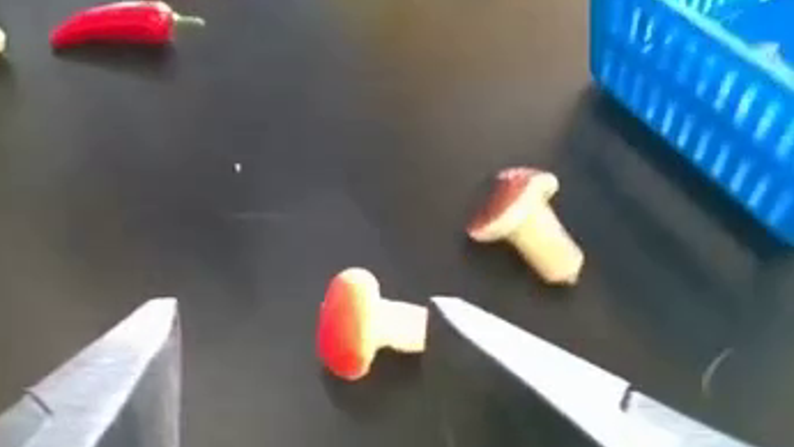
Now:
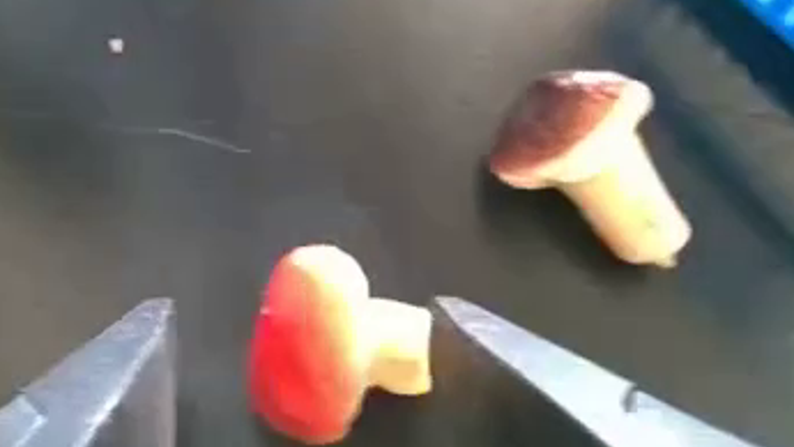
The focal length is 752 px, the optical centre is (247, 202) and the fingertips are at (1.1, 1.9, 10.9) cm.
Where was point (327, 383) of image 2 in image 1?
[356, 336]
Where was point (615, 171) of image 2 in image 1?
[531, 226]
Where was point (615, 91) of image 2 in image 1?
[528, 177]
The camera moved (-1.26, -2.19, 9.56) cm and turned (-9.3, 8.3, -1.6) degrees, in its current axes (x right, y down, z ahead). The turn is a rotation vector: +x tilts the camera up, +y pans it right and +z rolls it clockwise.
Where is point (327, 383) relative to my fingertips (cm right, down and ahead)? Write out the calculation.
In image 1: (356, 336)
Lens distortion: small
Corrected for the turn = (356, 336) rotated by (9.3, -8.3, 1.6) degrees = (243, 213)
Parallax in y = 213 - 383 = -170 px
Pixels from centre = 213 - 202 = 11 px
Depth = (focal length · move down - pixels from centre · move ahead) / parallax = (752 · (-2.19) - 11 · 9.56) / (-170) = (-1646.88 - 105.16) / (-170) = -1752.04 / (-170) = 10.3 cm
Right of the camera = (x - centre x) · depth / focal length = (327 - 247) · 10.3 / 752 = 1.1 cm
Down from the camera = (y - centre y) · depth / focal length = (383 - 202) · 10.3 / 752 = 2.5 cm
Offset = (right, down, depth) - fingertips = (1.1, 2.5, 10.3) - (1.1, 1.9, 10.9) = (0.0, 0.6, -0.6) cm
Is that point where the fingertips would close? yes
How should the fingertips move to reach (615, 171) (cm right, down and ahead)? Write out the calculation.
In image 1: (531, 226)
Lens distortion: small
Corrected for the turn = (531, 226) rotated by (9.3, -8.3, 1.6) degrees = (414, 111)
Parallax in x = 414 - 615 = -201 px
Pixels from centre = 414 - 247 = 167 px
Depth = (focal length · move right - pixels from centre · move ahead) / parallax = (752 · (-1.26) - 167 · 9.56) / (-201) = (-947.52 - 1596.52) / (-201) = -2544.04 / (-201) = 12.7 cm
Right of the camera = (x - centre x) · depth / focal length = (615 - 247) · 12.7 / 752 = 6.2 cm
Down from the camera = (y - centre y) · depth / focal length = (171 - 202) · 12.7 / 752 = -0.5 cm
Offset = (right, down, depth) - fingertips = (6.2, -0.5, 12.7) - (1.1, 1.9, 10.9) = (5.1, -2.4, 1.8) cm
Is that point where the fingertips would close? no
